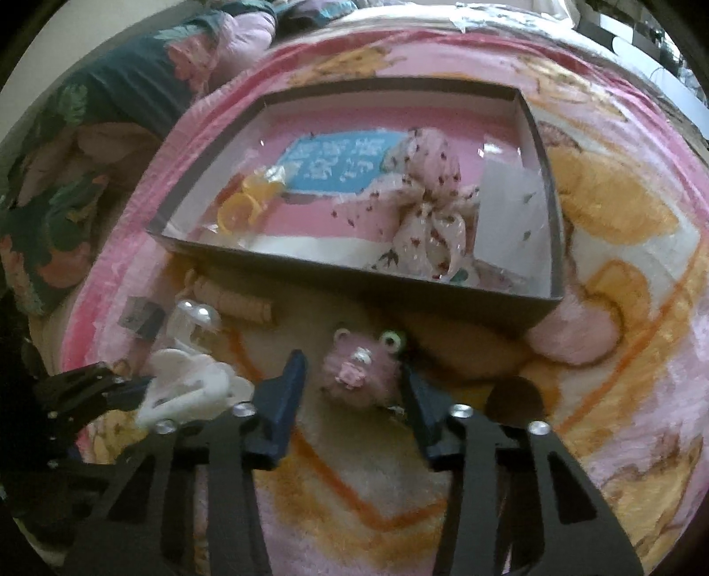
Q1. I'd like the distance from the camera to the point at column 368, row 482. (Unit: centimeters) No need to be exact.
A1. It's about 11 centimeters away.

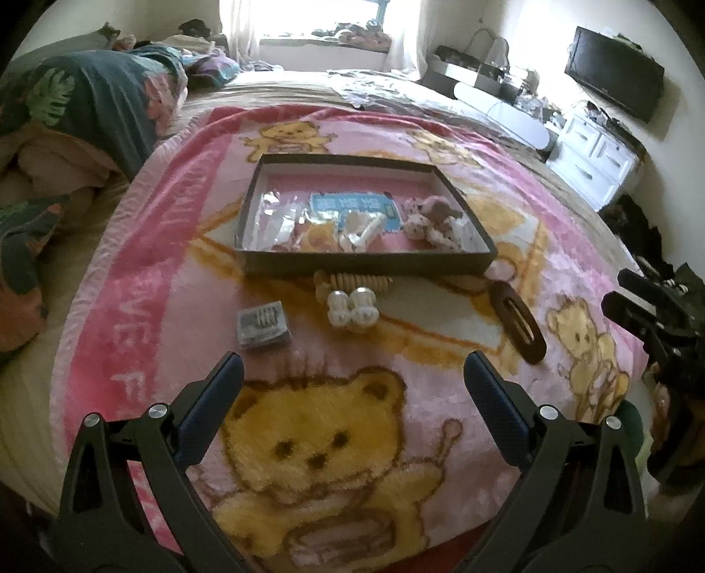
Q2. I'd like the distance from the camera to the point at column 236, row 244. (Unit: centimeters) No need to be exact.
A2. It's about 25 centimeters away.

